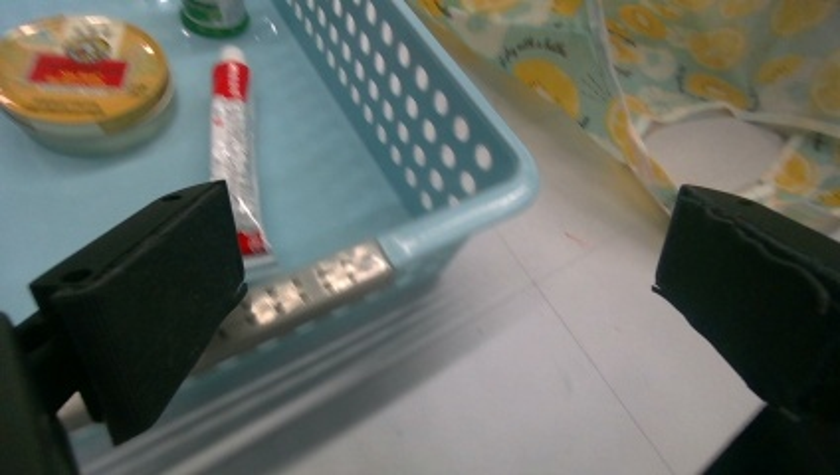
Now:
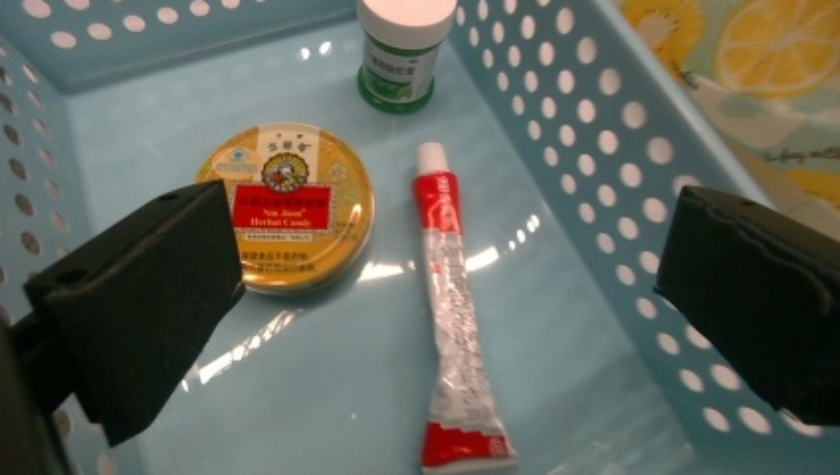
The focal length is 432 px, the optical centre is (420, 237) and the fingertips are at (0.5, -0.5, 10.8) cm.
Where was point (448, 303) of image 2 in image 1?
[226, 144]
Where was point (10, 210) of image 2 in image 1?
out of view
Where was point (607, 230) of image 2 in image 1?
[365, 100]
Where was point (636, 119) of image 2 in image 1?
out of view
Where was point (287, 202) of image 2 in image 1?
[86, 68]
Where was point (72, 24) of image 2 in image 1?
out of view
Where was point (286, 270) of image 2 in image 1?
[76, 112]
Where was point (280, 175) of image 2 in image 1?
[83, 51]
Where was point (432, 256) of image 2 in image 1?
[216, 113]
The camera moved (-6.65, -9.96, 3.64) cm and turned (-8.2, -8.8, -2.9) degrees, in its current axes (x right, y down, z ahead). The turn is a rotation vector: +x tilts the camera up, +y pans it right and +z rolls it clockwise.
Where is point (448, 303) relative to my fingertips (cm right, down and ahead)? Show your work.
Same point in image 1: (226, 144)
Lens distortion: small
Without the rotation = (226, 144) rotated by (8.2, 8.8, 2.9) degrees = (301, 76)
Parallax in y = 76 - 303 = -227 px
Pixels from centre = 76 - 237 = -161 px
Depth = (focal length * move down - pixels from centre * move ahead) / parallax = (432 * (-9.96) - (-161) * 3.64) / (-227) = (-4302.72 - (-586.04)) / (-227) = -3716.68 / (-227) = 16.4 cm
Right of the camera = (x - centre x) * depth / focal length = (448 - 420) * 16.4 / 432 = 1.1 cm
Down from the camera = (y - centre y) * depth / focal length = (303 - 237) * 16.4 / 432 = 2.5 cm
From the fingertips = (right, down, depth) - fingertips = (1.1, 2.5, 16.4) - (0.5, -0.5, 10.8) = (0.6, 3.0, 5.6) cm
If I closed now, would that point be between the fingertips? no
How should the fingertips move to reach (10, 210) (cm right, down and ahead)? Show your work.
Same point in image 1: out of view, so can't triangulate
Estimated depth: about 13.4 cm
Right of the camera = (x - centre x) * depth / focal length = (10 - 420) * 13.4 / 432 = -12.7 cm
Down from the camera = (y - centre y) * depth / focal length = (210 - 237) * 13.4 / 432 = -0.8 cm
From the fingertips = (right, down, depth) - fingertips = (-12.7, -0.8, 13.4) - (0.5, -0.5, 10.8) = (-13.2, -0.3, 2.6) cm
If I closed now, would that point be between the fingertips? no
